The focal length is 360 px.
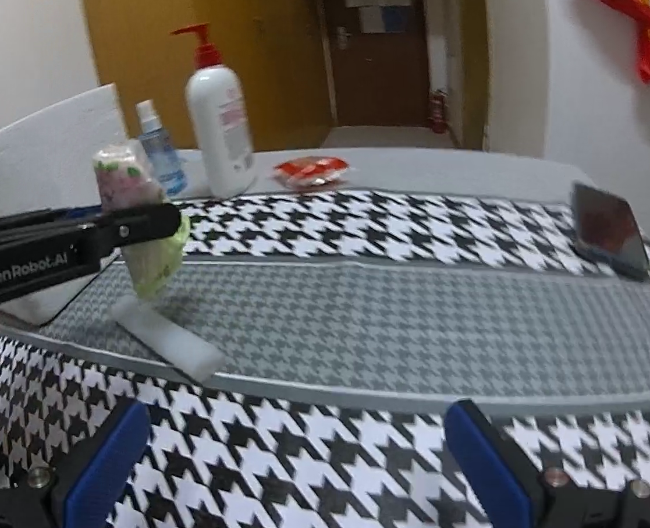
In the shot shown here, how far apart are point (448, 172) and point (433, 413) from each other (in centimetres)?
31.2

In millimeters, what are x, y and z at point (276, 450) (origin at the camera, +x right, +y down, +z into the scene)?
(-20, 81, 140)

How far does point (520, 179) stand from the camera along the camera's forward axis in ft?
1.21

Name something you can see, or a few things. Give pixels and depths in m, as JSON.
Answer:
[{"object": "small spray bottle", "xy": [159, 153], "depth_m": 0.395}]

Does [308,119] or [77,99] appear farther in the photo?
[308,119]

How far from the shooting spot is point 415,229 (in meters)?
0.29

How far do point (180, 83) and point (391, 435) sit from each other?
1543 mm

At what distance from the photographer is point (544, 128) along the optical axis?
3.343 feet

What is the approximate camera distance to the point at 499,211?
30.6 cm

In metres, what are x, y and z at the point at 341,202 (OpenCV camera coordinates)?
(0.016, -0.059, 0.337)

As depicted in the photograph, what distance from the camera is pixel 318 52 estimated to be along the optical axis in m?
2.97

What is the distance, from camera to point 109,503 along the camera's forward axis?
0.07 metres

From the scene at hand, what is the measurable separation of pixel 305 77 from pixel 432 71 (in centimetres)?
143.6

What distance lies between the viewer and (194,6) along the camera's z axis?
3.510 ft

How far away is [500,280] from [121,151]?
0.793 feet

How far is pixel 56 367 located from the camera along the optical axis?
186 mm

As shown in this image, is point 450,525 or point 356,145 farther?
point 356,145
